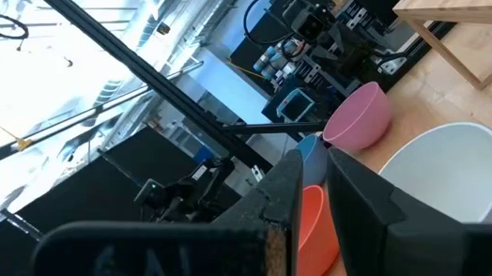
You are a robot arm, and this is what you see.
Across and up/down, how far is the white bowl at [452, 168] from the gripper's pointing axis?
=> right: 16.5 centimeters, down: 11.2 centimeters
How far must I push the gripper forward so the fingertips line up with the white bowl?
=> ~17.5 centimeters
